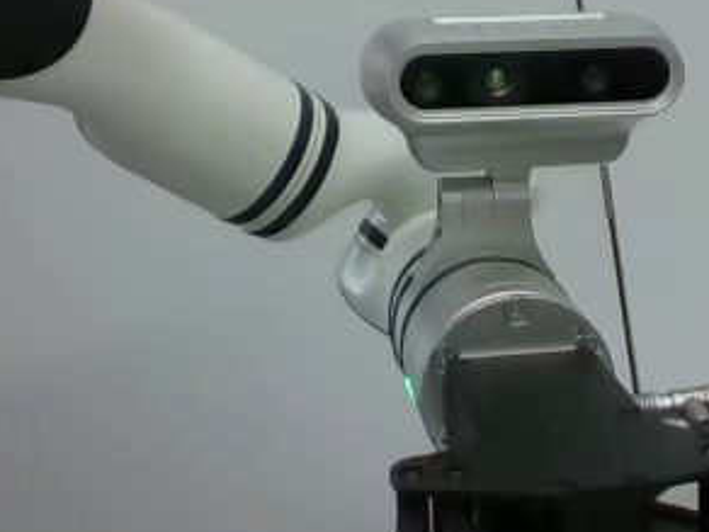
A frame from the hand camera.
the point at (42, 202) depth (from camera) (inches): 34.5
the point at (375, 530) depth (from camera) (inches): 35.0
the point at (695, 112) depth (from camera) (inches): 33.0
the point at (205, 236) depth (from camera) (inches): 34.3
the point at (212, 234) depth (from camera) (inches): 34.3
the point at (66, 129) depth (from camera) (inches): 34.2
